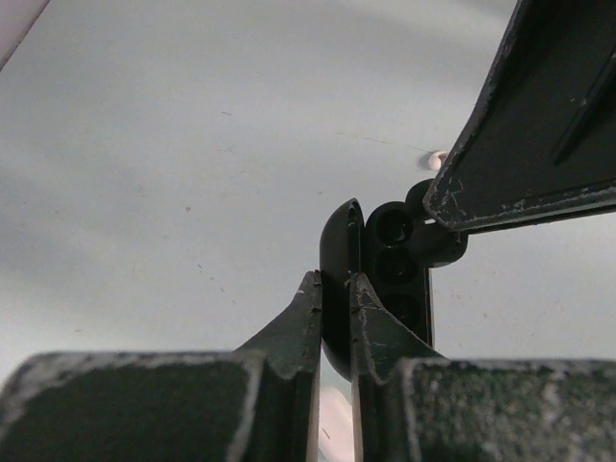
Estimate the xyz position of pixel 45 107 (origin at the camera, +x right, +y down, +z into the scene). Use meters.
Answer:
(-0.265, -0.126, 0.442)

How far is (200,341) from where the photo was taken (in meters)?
0.378

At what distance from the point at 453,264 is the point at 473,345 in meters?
0.074

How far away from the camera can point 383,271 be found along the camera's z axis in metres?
0.152

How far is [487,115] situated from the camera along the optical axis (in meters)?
0.098

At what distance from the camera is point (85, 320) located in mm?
389

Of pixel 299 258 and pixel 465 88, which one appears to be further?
pixel 465 88

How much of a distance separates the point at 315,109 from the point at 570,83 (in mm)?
358

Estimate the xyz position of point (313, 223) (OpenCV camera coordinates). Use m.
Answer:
(0.006, -0.007, 0.396)

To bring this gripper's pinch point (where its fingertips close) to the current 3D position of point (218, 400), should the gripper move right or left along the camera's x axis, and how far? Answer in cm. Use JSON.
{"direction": "left", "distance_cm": 1.9}

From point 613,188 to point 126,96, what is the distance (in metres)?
0.458

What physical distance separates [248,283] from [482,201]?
1.015ft

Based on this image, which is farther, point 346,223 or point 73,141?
point 73,141

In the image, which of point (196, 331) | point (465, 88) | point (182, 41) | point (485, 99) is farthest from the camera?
point (182, 41)

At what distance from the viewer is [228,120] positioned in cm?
42.6

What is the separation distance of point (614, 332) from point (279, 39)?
0.439m

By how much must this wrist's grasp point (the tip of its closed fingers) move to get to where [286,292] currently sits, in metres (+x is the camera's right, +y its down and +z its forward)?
(-0.031, 0.037, 0.234)

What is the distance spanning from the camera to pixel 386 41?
43.6cm

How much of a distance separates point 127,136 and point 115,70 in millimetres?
77

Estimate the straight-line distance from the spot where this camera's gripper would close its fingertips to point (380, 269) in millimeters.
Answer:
16

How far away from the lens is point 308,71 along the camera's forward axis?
0.434 metres

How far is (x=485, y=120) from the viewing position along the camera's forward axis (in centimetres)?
9.8

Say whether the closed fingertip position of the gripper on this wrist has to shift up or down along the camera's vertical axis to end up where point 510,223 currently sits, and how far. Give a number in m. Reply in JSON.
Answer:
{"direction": "up", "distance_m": 0.021}

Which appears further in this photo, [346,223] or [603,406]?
[346,223]

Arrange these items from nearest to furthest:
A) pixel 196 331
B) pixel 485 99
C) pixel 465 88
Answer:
1. pixel 485 99
2. pixel 196 331
3. pixel 465 88

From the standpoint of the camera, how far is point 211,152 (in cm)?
42.0

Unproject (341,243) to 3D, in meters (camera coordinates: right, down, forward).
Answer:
(0.012, 0.004, 0.143)
